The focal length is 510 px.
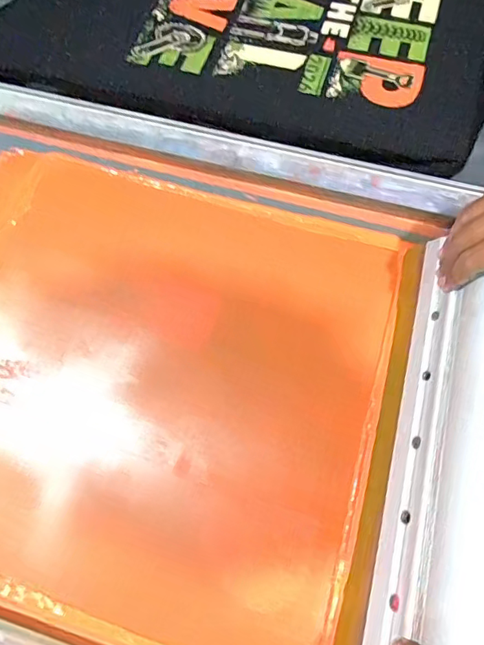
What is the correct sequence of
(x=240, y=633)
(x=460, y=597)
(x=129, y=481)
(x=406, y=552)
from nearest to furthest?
(x=460, y=597) < (x=406, y=552) < (x=240, y=633) < (x=129, y=481)

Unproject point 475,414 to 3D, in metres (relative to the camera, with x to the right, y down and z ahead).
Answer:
(0.160, 0.062, 0.345)

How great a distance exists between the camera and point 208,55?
23.06 inches

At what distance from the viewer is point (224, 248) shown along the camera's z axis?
1.635 feet

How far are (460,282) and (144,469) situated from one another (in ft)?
0.994

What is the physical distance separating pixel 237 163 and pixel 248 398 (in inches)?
9.02

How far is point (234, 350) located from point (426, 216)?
224 mm

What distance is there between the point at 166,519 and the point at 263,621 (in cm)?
10.5

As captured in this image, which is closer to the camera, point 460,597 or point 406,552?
point 460,597

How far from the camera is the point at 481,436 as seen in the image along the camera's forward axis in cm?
33.9

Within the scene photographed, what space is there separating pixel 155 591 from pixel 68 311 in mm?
245

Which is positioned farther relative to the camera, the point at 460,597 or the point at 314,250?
the point at 314,250

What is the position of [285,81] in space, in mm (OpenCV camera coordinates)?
(50, -282, 558)

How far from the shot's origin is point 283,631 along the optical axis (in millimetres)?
405

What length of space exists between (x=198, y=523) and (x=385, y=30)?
0.569 metres

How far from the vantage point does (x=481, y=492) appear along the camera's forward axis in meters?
0.329

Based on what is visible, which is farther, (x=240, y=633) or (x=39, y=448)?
(x=39, y=448)

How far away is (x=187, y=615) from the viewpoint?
0.419 metres

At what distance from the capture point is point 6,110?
1.806 ft

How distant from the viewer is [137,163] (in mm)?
542

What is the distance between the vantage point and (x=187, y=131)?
0.518 m

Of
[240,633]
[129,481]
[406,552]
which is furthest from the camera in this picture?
[129,481]

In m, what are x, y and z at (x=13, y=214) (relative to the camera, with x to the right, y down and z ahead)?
(-0.228, -0.112, 0.531)
